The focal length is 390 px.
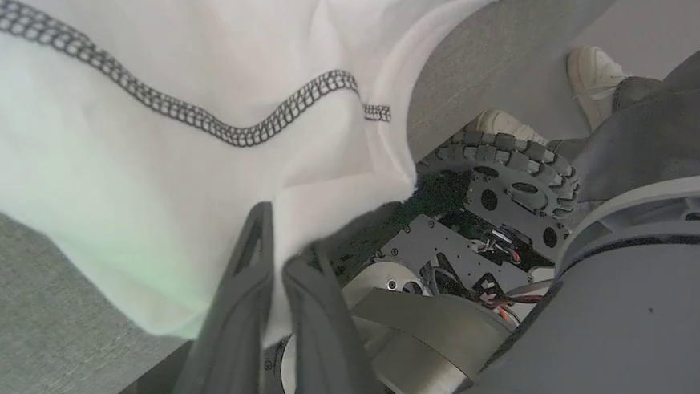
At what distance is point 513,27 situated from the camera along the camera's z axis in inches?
9.71

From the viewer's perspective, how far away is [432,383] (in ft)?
0.991

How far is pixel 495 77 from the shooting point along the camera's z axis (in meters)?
0.253

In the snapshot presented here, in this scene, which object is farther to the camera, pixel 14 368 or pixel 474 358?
pixel 474 358

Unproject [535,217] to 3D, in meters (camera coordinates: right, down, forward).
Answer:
(0.217, 0.023, 0.501)

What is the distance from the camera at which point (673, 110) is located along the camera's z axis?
0.529 meters

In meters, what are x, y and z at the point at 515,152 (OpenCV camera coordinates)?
(0.184, -0.051, 0.465)

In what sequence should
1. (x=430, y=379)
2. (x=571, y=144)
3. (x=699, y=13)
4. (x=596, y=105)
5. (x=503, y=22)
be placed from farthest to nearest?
(x=699, y=13) > (x=596, y=105) > (x=571, y=144) > (x=430, y=379) > (x=503, y=22)

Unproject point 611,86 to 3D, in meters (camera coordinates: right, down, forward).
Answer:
(0.520, -0.223, 0.828)

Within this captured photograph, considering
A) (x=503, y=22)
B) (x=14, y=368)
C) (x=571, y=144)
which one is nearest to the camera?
(x=14, y=368)

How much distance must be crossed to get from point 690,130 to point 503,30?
1.366ft

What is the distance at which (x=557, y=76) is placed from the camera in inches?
32.98

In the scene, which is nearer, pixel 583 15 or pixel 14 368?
pixel 14 368

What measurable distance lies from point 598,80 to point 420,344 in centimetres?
76.7

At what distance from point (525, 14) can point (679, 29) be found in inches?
46.71

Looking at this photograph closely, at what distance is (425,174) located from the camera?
1.575ft

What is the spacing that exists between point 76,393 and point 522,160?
455mm

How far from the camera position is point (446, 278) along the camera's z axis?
0.467 meters

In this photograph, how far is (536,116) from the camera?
31.57 inches

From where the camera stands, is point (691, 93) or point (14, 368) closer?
point (14, 368)

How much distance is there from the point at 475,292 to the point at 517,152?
0.550 ft

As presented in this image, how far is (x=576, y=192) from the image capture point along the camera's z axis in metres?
0.511

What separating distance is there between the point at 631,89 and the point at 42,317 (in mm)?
945
